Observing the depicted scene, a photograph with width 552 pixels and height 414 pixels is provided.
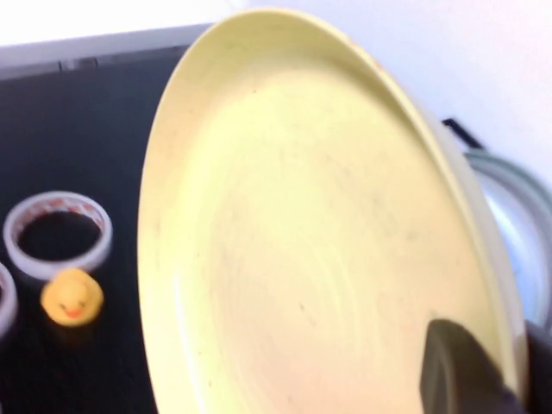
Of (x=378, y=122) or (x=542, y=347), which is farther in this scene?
(x=378, y=122)

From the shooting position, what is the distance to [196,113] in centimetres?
25.0

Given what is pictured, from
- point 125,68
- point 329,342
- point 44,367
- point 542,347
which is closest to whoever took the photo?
point 542,347

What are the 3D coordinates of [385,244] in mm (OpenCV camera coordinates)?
(38, 9, 182)

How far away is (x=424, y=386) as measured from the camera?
0.380 feet

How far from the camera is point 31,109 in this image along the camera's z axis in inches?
22.86

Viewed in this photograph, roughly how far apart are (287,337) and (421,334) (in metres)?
0.080

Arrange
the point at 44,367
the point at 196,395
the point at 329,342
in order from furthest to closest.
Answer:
1. the point at 44,367
2. the point at 196,395
3. the point at 329,342

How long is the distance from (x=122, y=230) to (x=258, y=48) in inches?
13.90

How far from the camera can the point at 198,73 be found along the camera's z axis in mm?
230

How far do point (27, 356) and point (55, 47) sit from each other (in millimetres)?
403

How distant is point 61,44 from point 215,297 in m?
0.516

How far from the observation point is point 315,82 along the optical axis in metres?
0.192

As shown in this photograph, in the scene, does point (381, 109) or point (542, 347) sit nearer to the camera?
point (542, 347)

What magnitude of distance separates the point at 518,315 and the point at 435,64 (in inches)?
20.49

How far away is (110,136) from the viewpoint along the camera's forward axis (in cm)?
58.2

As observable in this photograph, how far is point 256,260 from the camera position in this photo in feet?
0.819

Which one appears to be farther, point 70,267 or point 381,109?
point 70,267

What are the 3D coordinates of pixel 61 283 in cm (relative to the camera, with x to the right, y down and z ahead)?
(-18.0, 5.5, 44.6)

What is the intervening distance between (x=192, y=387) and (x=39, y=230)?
29.1 centimetres

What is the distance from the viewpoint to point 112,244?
502 mm

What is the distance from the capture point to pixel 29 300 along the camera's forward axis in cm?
45.2

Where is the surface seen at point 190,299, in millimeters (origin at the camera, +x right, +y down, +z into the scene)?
(-46, 45, 288)
